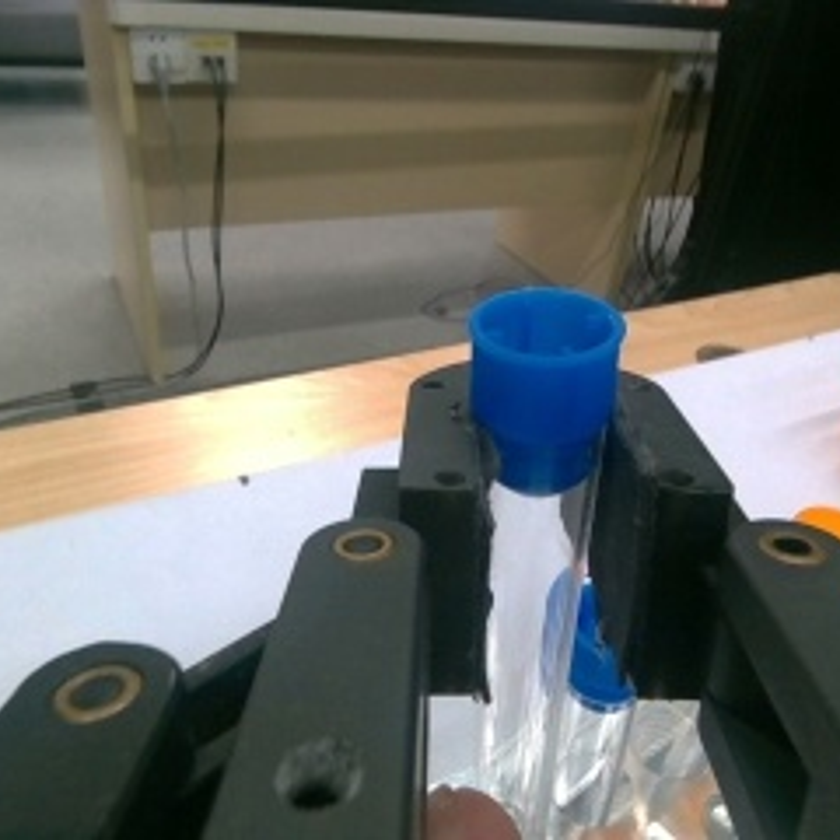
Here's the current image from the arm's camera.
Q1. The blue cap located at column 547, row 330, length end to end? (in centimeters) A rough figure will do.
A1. Approximately 3 cm

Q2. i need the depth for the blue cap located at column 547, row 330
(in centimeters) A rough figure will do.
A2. Approximately 11 cm

